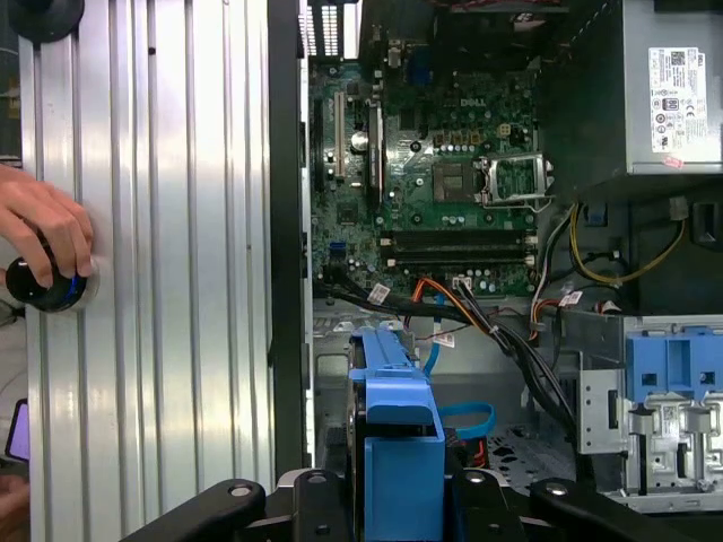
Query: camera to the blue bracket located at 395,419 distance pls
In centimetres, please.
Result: 11.8
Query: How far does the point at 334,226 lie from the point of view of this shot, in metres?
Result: 0.460
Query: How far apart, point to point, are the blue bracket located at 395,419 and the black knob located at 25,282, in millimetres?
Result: 441
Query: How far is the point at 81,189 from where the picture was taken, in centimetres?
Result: 47.2
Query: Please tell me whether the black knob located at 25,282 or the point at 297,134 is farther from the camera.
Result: black knob located at 25,282
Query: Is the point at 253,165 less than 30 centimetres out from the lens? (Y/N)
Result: N
